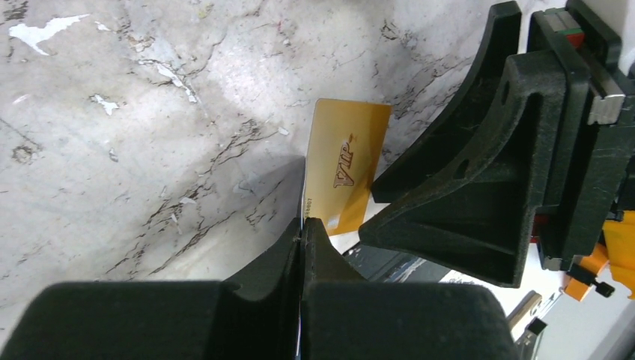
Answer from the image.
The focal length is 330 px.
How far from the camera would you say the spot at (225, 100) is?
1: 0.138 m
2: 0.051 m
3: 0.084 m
1
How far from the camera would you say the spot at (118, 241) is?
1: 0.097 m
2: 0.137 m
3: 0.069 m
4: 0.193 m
2
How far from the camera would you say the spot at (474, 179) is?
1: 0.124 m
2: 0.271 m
1
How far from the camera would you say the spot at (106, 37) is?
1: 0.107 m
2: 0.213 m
1
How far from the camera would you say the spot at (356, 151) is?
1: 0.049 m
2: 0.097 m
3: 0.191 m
3
